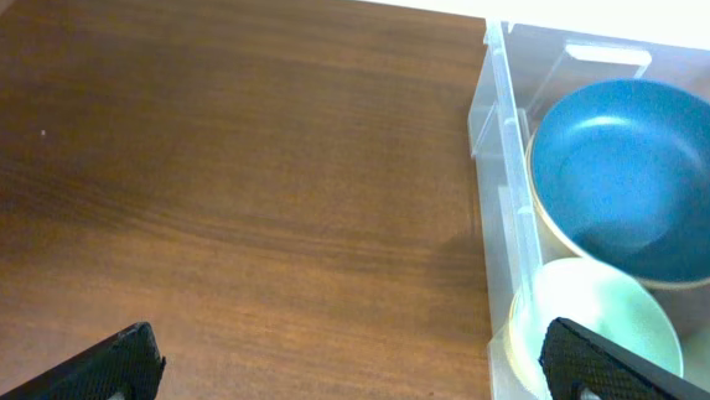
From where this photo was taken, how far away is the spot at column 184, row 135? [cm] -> 46.2 cm
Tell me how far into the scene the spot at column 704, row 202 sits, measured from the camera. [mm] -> 386 mm
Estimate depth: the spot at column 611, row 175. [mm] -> 421 mm
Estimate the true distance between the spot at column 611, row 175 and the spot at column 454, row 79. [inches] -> 8.7 in
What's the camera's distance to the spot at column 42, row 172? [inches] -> 16.9 in
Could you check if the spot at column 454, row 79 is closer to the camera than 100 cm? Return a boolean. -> True
